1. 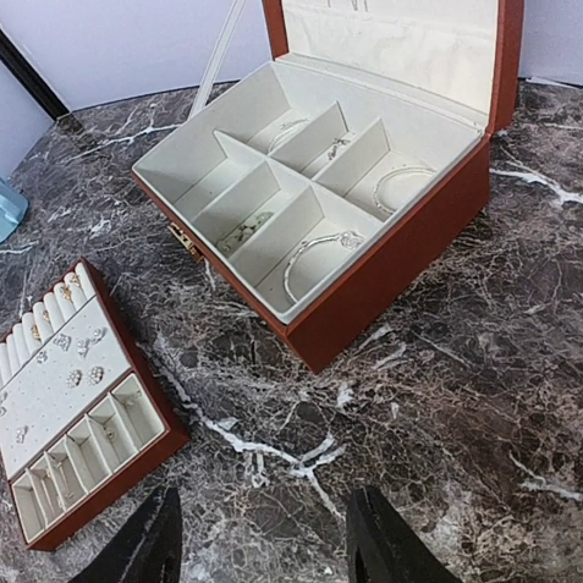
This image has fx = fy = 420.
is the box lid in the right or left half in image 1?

Right

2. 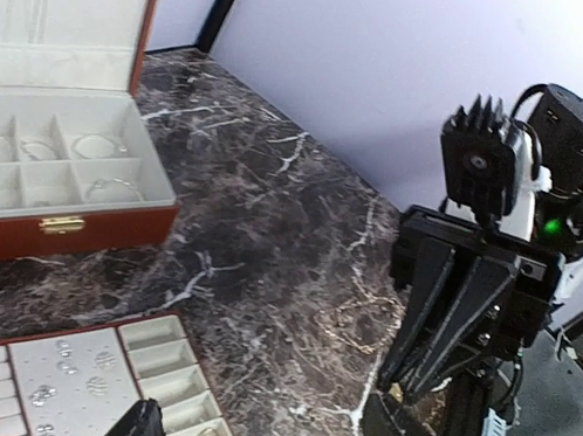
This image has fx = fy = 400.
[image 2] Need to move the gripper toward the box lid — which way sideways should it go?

Left

